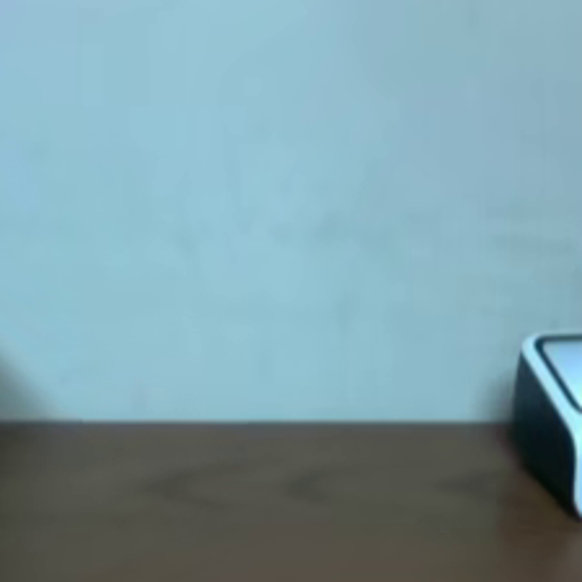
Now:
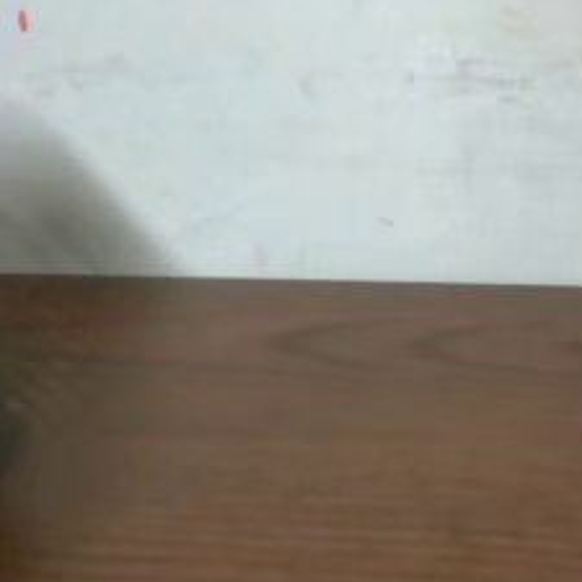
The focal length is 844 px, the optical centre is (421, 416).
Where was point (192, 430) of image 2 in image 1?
out of view
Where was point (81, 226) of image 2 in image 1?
out of view
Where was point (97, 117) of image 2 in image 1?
out of view
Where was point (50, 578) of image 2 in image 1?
out of view
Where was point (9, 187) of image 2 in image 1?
out of view
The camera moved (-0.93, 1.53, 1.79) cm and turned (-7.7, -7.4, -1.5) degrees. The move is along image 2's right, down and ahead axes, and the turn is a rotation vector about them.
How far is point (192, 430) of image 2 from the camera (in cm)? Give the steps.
Match in image 1: out of view, so can't triangulate
Depth ≈ 44.8 cm
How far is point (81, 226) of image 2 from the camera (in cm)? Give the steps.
Match in image 1: out of view, so can't triangulate
Depth ≈ 59.1 cm
